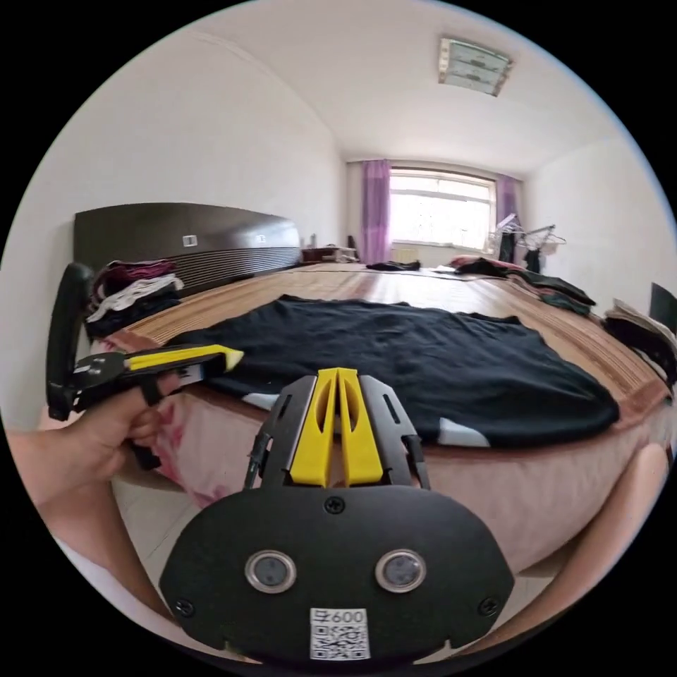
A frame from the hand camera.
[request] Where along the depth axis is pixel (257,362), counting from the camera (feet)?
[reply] ~1.1 feet
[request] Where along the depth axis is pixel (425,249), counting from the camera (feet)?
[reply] ~17.4 feet
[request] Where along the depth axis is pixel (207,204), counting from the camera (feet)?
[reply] ~5.2 feet
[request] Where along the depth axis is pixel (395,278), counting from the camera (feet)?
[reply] ~4.5 feet
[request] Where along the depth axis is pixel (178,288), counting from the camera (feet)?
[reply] ~3.2 feet
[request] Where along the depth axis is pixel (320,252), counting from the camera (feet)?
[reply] ~11.8 feet
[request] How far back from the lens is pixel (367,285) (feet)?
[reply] ~3.8 feet
